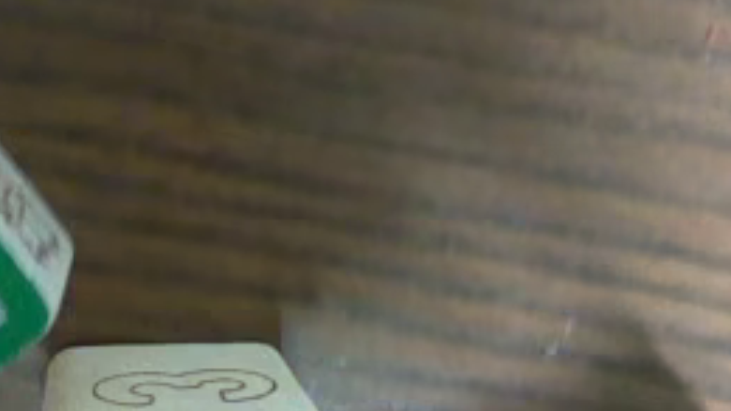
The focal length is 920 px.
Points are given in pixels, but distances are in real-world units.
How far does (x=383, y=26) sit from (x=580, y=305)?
4.5 centimetres

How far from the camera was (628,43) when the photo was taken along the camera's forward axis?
12.3 centimetres

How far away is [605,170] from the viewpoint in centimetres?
12.5

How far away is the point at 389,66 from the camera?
116mm

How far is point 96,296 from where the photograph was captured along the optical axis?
11.1cm

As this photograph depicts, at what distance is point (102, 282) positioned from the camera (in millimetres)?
111

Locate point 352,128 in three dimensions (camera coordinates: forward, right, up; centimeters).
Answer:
(11.6, -0.2, 1.0)

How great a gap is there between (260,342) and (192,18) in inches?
1.64

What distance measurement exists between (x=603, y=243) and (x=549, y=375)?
1.9 centimetres

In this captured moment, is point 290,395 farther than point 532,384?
No

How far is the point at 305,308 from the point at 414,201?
19mm

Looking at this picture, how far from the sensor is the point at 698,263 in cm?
13.0

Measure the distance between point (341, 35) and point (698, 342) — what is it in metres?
0.063

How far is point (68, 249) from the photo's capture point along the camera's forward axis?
10.6 cm

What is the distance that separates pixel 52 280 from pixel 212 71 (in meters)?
0.037

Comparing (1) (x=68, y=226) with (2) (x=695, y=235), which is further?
(2) (x=695, y=235)

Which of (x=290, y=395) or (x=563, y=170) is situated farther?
(x=563, y=170)

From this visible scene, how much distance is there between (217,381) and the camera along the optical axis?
0.334 ft

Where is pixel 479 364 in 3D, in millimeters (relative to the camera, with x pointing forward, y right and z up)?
(125, 14, -21)

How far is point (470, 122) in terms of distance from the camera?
0.393 ft

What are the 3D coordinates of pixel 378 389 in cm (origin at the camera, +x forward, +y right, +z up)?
(12.2, 0.1, -2.4)
